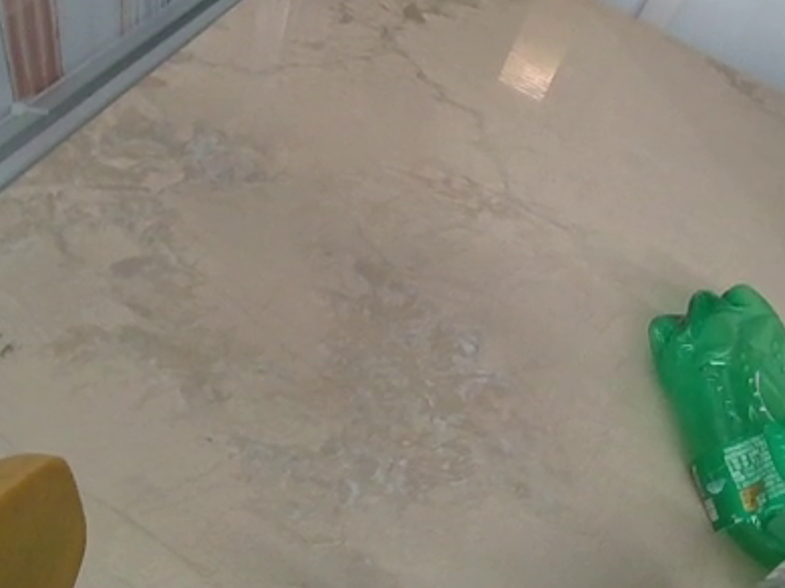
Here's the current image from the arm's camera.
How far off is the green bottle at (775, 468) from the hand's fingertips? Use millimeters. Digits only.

297

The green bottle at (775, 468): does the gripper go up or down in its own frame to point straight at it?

down

